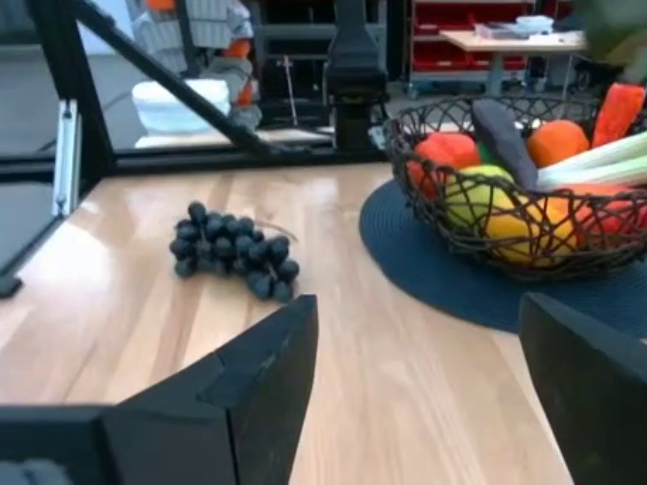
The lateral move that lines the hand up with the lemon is 10.4 centimeters to the right.
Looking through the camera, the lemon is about 35.6 centimeters away.
